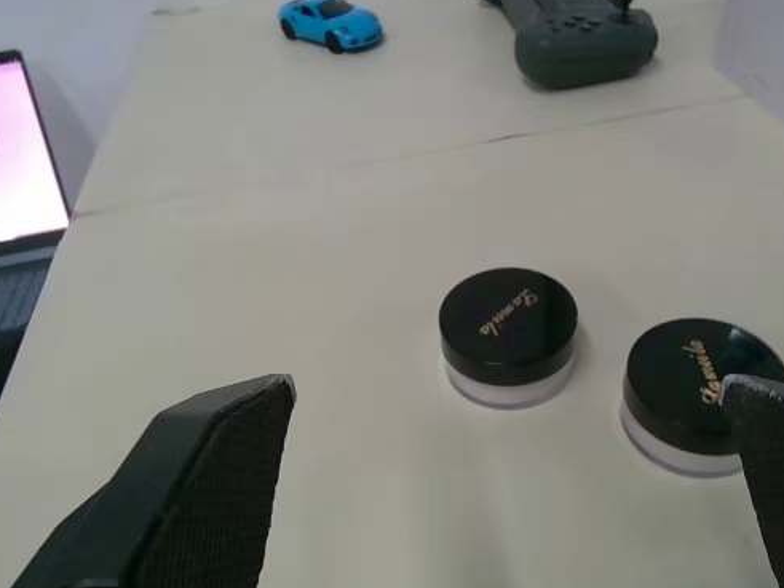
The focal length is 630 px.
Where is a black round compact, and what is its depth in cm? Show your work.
Location: (508, 320)
Edge pixels: (508, 269), (508, 408)
Apparent span = 408 − 269 = 139 px
Real span ≈ 5.5 cm
Distance = focal length × real span / apparent span = 630 × 5.5 / 139 = 24.9 cm
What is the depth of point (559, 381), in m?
0.235
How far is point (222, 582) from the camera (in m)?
0.072
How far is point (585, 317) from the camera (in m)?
0.264
